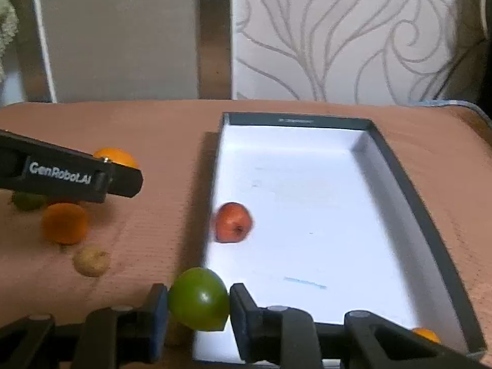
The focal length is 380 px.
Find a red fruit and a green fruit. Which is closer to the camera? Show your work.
Red fruit: at (234, 221), depth ~ 28.5 cm
Green fruit: at (197, 296), depth ~ 14.2 cm
Comparison: 14.2 < 28.5
Closer to the camera: green fruit
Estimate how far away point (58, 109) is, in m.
0.567
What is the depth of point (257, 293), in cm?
25.9
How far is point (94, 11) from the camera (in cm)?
56.1
